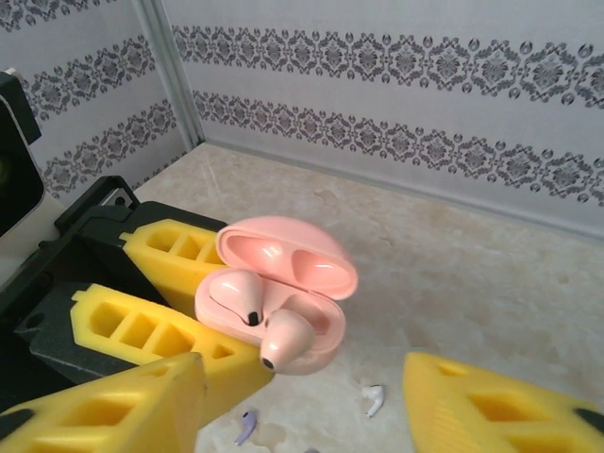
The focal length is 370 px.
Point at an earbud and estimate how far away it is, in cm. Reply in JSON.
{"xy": [236, 290], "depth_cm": 10.9}
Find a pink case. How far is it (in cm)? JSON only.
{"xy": [307, 271], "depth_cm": 11.6}
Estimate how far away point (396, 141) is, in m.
0.620
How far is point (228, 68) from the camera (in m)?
0.730
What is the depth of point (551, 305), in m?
0.440
